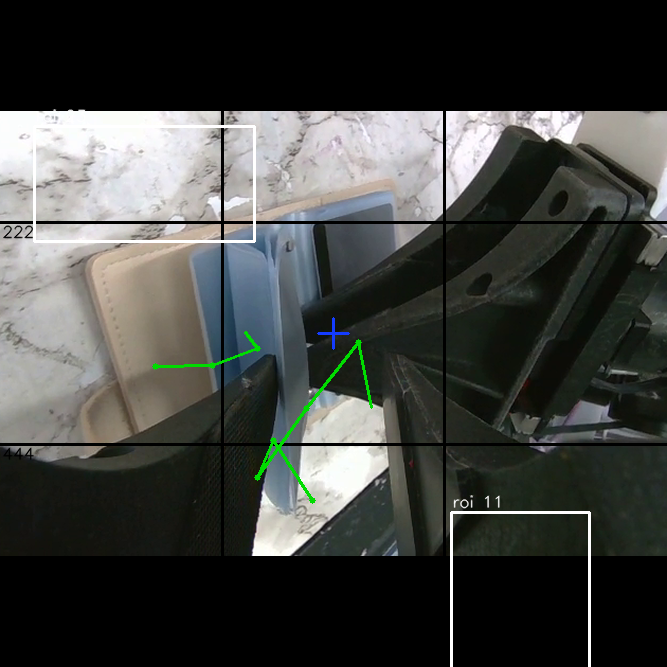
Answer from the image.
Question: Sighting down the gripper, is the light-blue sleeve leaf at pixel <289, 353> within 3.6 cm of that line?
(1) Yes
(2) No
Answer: (1)

